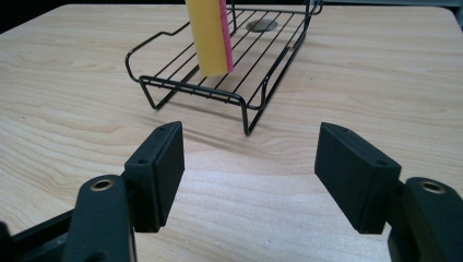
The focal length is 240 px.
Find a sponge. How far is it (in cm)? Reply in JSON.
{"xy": [213, 63], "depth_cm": 21.1}
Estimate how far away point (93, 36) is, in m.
0.429
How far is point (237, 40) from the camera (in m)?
0.346
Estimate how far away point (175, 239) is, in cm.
15.7
